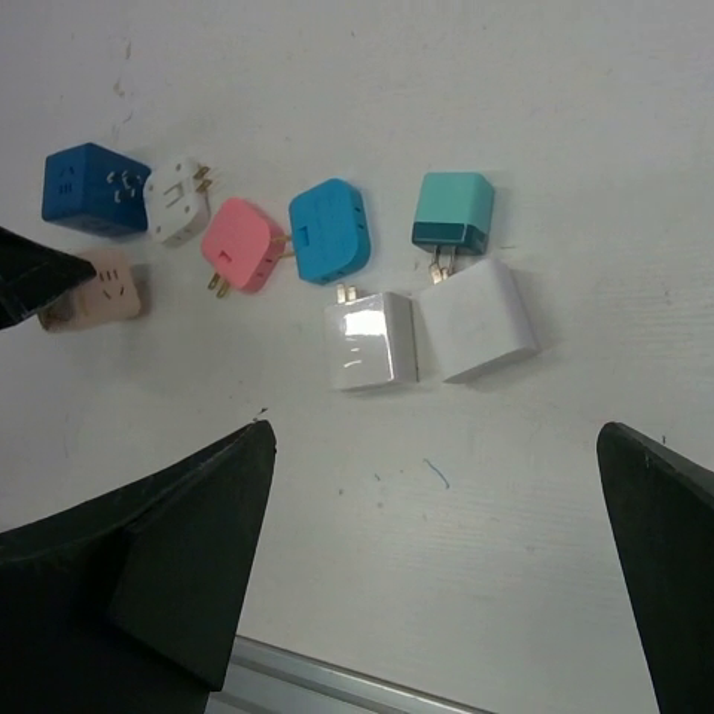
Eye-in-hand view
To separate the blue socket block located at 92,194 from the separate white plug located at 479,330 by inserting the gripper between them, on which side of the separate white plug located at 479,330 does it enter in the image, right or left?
left

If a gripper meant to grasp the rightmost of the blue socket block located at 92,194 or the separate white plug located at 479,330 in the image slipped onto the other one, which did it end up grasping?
the blue socket block

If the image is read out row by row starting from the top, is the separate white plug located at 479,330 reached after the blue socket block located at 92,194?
yes

